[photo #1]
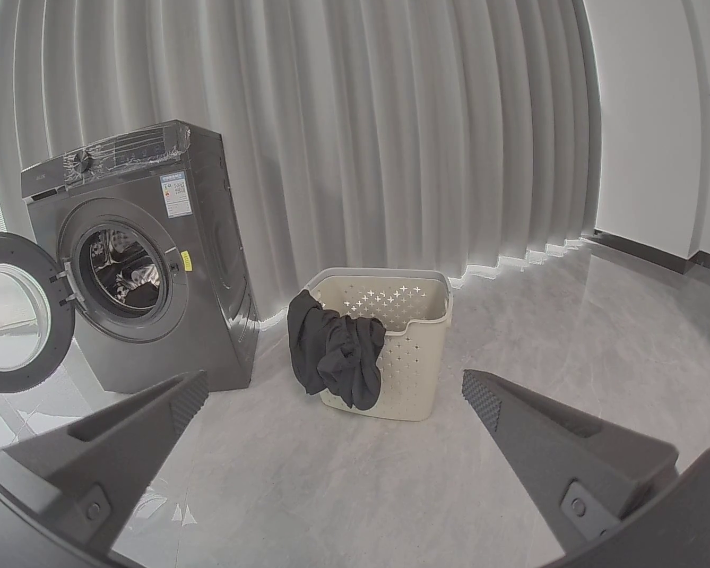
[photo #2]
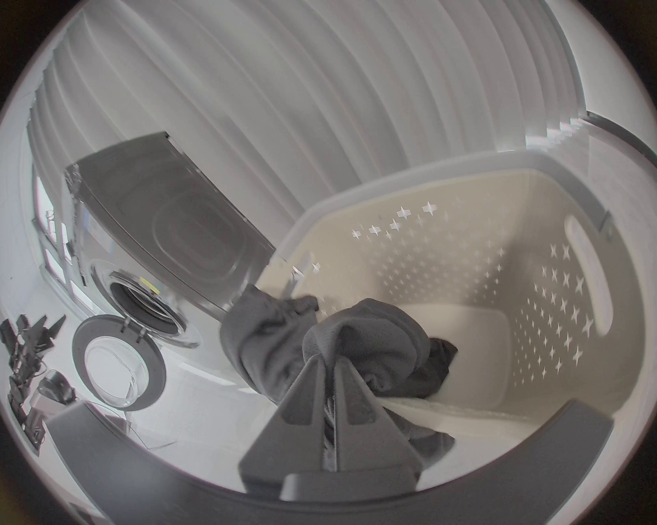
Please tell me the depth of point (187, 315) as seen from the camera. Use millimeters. 380 millimetres
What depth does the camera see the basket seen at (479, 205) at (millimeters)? 186 millimetres
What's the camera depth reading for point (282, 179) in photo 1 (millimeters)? 991 millimetres
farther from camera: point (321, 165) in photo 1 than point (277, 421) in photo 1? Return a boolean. True
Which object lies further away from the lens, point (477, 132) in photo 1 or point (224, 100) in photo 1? Point (477, 132) in photo 1
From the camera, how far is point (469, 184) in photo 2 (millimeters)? 174 millimetres
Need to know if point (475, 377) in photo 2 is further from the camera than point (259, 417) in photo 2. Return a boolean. False
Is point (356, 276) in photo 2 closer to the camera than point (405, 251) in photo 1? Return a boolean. True
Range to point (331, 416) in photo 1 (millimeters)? 780 millimetres
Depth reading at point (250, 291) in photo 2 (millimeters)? 207 millimetres
